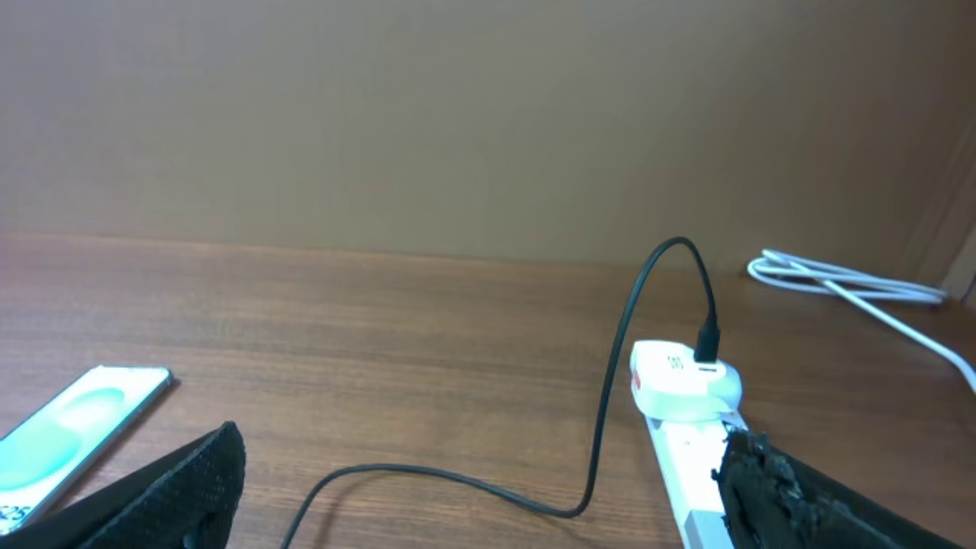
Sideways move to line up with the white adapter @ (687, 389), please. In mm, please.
right 136
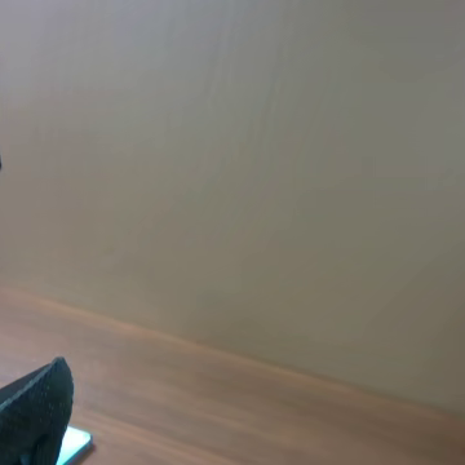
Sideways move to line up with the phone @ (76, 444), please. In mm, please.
left 199
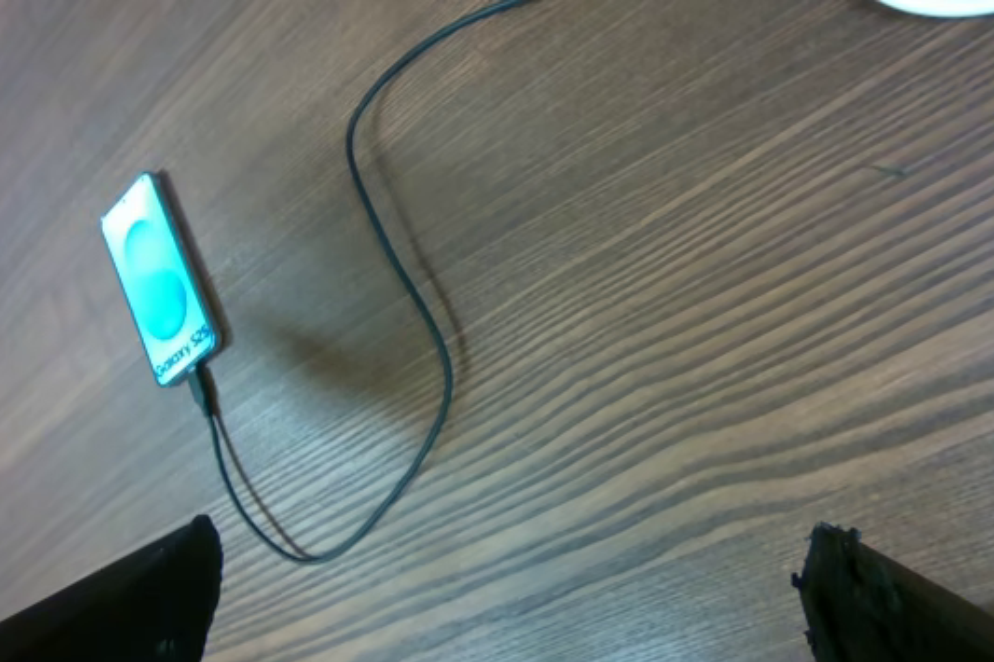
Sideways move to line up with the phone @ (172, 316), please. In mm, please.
left 239
